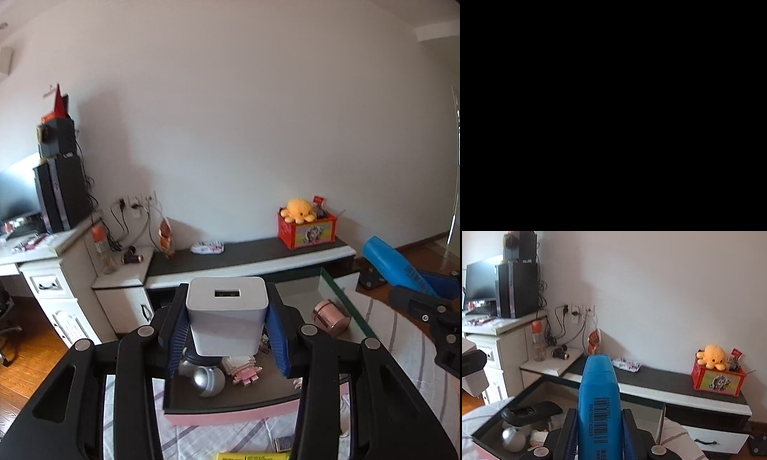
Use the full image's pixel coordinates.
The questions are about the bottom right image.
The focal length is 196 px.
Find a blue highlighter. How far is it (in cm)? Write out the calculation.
Position in the image: (600, 434)
Edge pixels: (578, 430), (621, 430)
Size in pixels = 621 − 578 = 43 px
Physical size ≈ 2.3 cm
Depth = focal length × physical size / size in pixels = 196 × 2.3 / 43 = 10.5 cm
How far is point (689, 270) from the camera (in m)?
1.012
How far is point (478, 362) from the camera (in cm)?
14.6
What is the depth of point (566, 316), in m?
1.376
